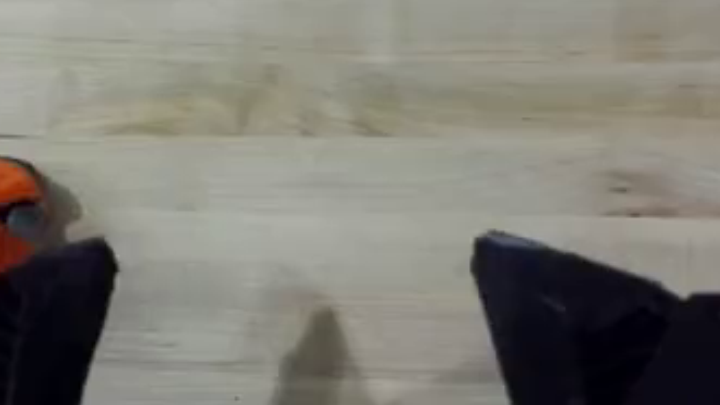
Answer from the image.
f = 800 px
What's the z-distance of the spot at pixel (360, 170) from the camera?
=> Approximately 45.6 centimeters.
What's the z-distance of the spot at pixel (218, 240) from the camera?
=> Approximately 44.8 centimeters.
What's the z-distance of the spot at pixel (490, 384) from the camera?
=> Approximately 42.4 centimeters.
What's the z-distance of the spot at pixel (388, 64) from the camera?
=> Approximately 47.2 centimeters.
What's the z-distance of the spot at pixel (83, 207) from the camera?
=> Approximately 45.6 centimeters.
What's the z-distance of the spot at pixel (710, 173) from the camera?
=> Approximately 45.0 centimeters.
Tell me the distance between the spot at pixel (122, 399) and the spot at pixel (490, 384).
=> Approximately 19.8 centimeters.
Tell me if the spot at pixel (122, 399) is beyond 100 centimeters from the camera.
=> No.
